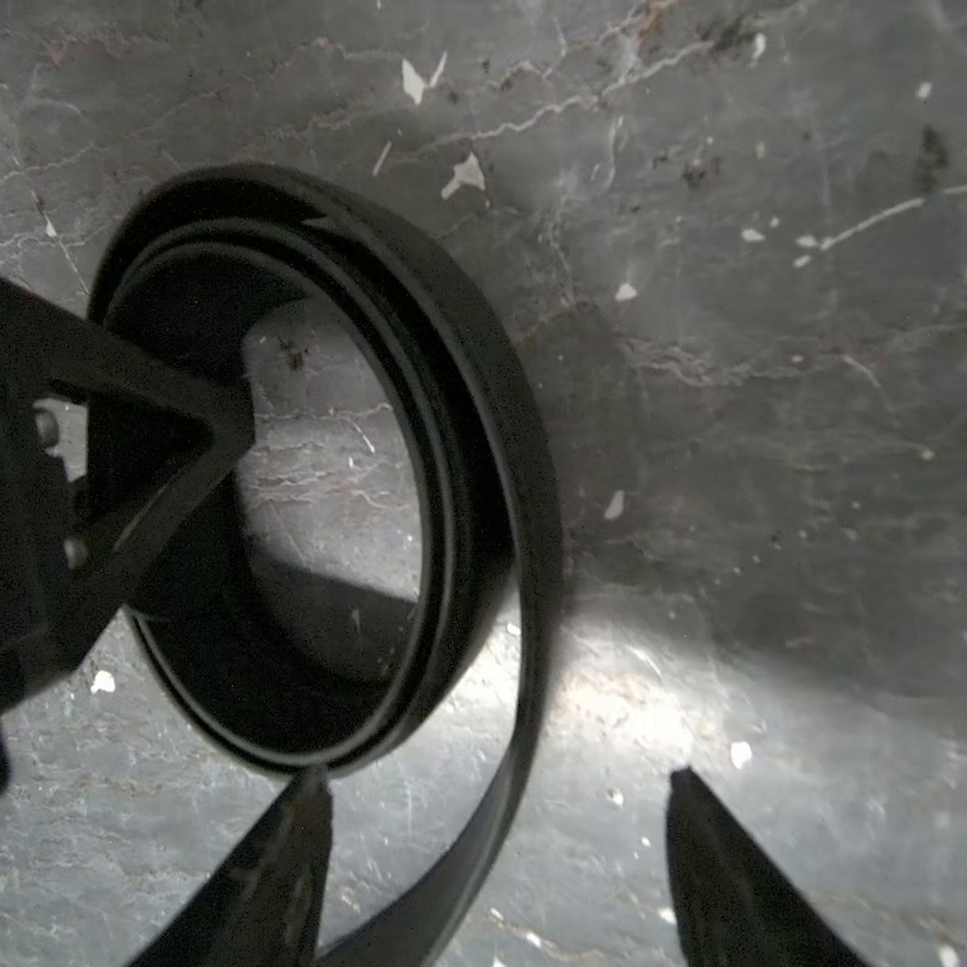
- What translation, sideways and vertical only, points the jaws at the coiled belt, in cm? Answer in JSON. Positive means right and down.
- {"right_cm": -5.5, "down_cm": -8.0}
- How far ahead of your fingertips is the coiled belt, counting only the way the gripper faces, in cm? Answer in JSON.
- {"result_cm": 5.8}
